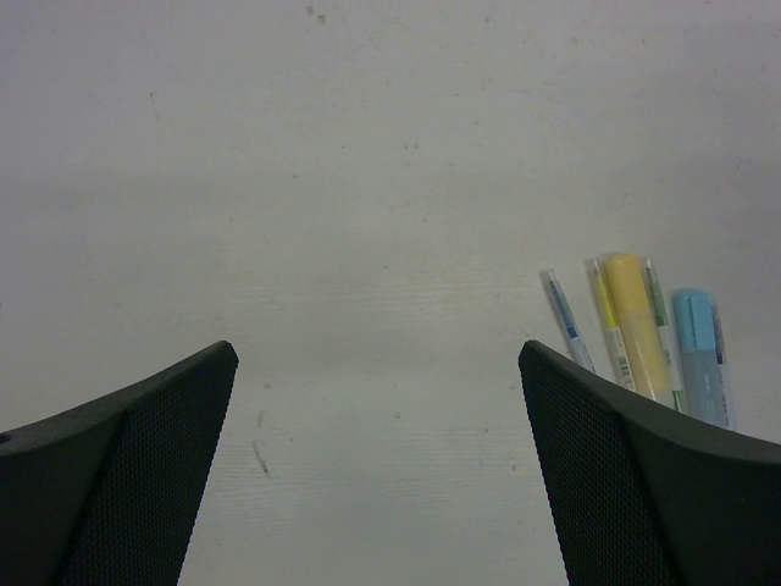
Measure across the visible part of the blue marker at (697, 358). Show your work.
Physical size ~ 2.9 cm
Edges: (681, 361), (720, 355)
Size in pixels = sqrt((720 - 681)**2 + (361 - 355)**2) = 39 px
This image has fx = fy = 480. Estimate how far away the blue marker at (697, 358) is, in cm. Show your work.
Distance = focal length * physical size / size in pixels = 480 * 2.9 / 39 = 35.7 cm
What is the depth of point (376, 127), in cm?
36.1
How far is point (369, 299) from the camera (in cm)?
34.3
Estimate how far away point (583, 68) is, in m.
0.38
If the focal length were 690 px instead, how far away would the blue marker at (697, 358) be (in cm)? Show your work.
Distance = focal length * physical size / size in pixels = 690 * 2.9 / 39 = 51.3 cm
